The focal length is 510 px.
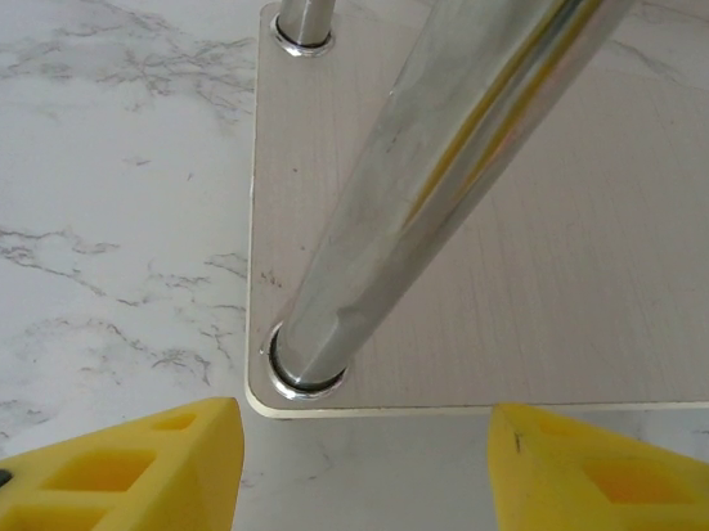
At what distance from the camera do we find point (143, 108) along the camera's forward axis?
0.280m

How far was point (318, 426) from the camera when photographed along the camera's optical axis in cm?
23.0

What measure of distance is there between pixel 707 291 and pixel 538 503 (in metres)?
0.229

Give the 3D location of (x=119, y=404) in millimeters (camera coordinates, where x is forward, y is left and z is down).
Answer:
(212, 99, 59)

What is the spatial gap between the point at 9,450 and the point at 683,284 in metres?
0.304

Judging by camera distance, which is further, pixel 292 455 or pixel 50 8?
pixel 50 8

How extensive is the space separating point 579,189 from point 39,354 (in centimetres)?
26.0

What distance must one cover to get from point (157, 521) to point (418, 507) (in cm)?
19.0

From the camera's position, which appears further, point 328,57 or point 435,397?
point 328,57

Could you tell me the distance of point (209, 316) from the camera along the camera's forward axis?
0.239 metres

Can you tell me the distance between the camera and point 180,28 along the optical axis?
313 millimetres

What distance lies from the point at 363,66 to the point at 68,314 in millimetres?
178

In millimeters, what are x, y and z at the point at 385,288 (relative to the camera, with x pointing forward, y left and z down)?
(104, -6, 5)

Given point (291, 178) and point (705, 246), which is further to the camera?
point (705, 246)

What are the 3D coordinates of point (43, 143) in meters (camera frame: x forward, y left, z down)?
(0.255, 0.157, -0.062)

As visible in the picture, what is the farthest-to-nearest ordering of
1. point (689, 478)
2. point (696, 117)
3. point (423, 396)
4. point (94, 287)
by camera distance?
point (696, 117), point (94, 287), point (423, 396), point (689, 478)

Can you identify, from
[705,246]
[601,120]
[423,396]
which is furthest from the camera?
[601,120]

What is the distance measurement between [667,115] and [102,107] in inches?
12.82

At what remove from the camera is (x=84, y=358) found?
8.53 inches

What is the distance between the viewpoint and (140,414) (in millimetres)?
213

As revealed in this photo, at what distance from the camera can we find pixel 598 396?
0.201 m

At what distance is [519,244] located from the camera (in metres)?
0.224

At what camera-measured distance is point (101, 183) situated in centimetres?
25.4
